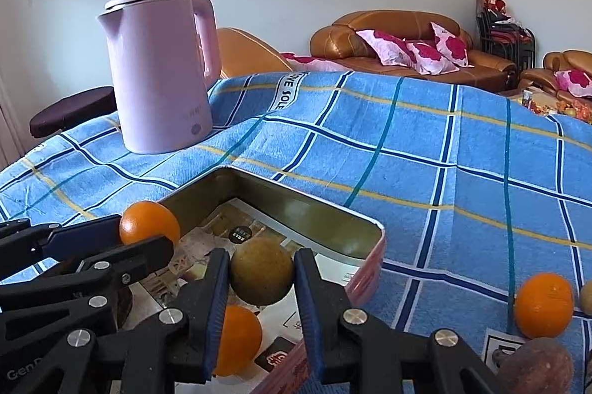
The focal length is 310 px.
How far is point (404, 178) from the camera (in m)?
0.28
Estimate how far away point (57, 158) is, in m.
0.37
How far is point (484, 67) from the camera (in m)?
2.26
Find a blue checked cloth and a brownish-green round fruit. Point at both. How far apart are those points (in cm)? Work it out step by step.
Blue checked cloth: pixel (484, 193), depth ≈ 24.0 cm
Brownish-green round fruit: pixel (261, 267), depth ≈ 10.8 cm
Difference across the image ≈ 21.9 cm
Depth difference = 24.0 - 10.8 = 13.2 cm
Distance = √(difference across the image² + depth difference²) = √(21.9² + 13.2²) = 25.6 cm
